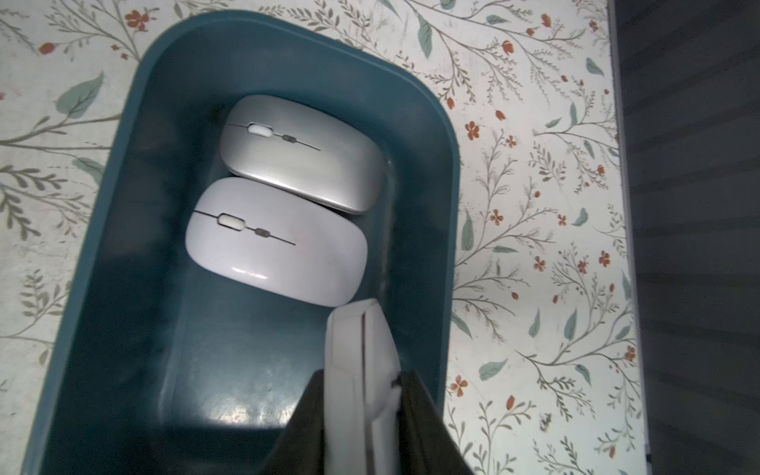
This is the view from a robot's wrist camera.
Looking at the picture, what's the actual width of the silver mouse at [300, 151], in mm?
About 55 mm, judging by the image.
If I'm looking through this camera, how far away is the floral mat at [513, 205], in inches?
I'd estimate 10.1 in.
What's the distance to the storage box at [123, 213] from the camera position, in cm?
Somewhere near 11.3 cm.
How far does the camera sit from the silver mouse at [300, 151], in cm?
Around 17.1 cm.
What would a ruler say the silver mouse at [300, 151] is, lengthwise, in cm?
Maybe 10.9 cm.
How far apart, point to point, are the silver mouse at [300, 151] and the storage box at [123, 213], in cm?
That's roughly 9.3 cm.
